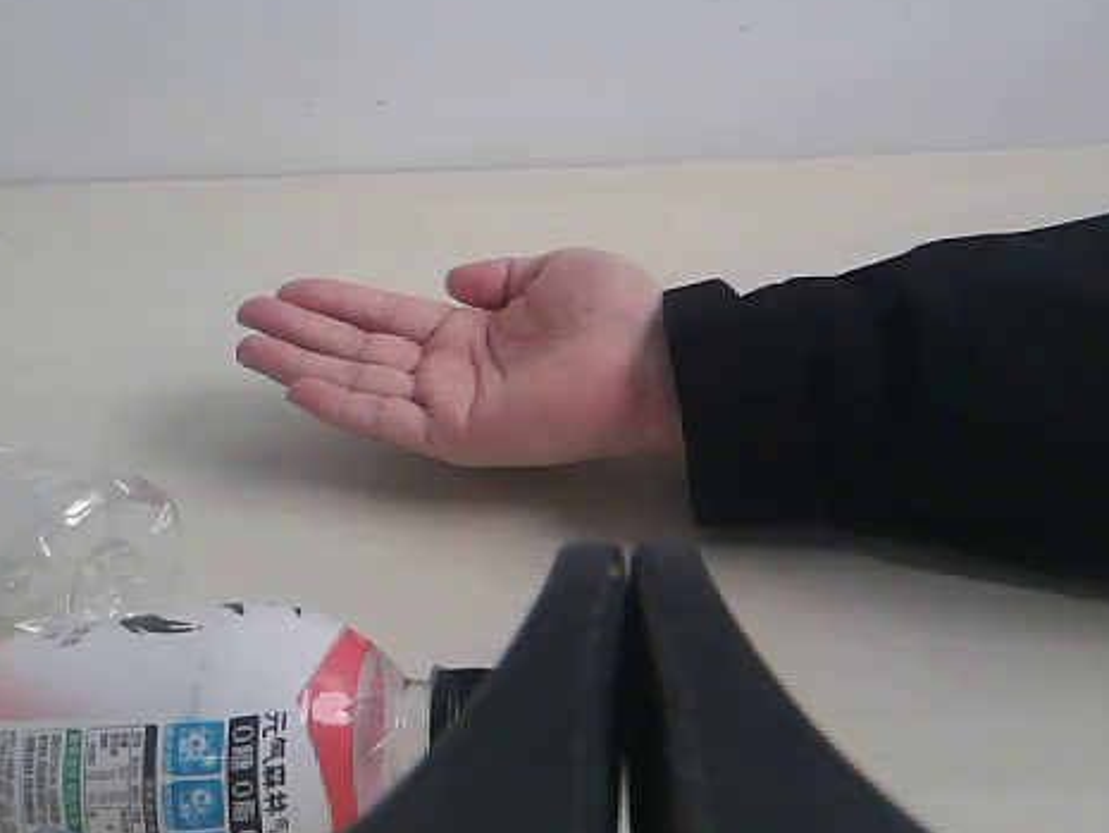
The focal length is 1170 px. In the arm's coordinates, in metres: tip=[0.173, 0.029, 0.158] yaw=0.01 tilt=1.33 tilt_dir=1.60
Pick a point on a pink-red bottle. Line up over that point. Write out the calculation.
Pink-red bottle: at (101, 753)
Where the gripper would land: below the image
Offset right in the image ~ -0.115 m
Offset up in the image ~ 0.071 m
Image right, in the arm's axes = (cos(yaw), sin(yaw)) = (cos(0.01), sin(0.01)) = (1.000, 0.010)
Image up, in the arm's axes = (-sin(yaw), cos(yaw)) = (-0.010, 1.000)
Move = offset right * image right + offset up * image up = -0.115 * (1.000, 0.010) + 0.071 * (-0.010, 1.000) = (-0.116, 0.070) m
New position = tip + move = (0.173, 0.029) + (-0.116, 0.070) = (0.057, 0.099) m
Length of the move = sqrt((-0.116)**2 + 0.070**2) = 0.135 m
Lined up already (within 0.02 m)? 0.135 >= 0.02, so no
